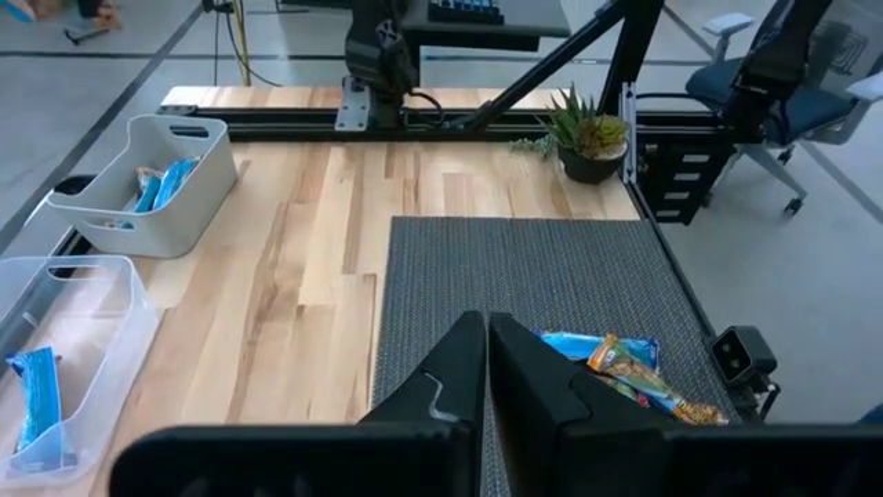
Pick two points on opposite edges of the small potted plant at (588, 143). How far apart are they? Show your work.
True size ≈ 12.5 cm
Endpoints: (549, 115), (619, 165)
Size in the image = √((619 − 549)² + (165 − 115)²) = 86 px
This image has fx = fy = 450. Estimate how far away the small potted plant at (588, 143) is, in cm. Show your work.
Distance = focal length × true size ÷ size in the image = 450 × 12.5 ÷ 86 = 65.4 cm
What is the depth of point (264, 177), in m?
0.66
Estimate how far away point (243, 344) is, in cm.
46.9
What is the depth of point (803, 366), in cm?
139.4
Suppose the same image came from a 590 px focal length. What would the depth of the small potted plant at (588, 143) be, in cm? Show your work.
Distance = focal length × true size ÷ size in the image = 590 × 12.5 ÷ 86 = 85.8 cm
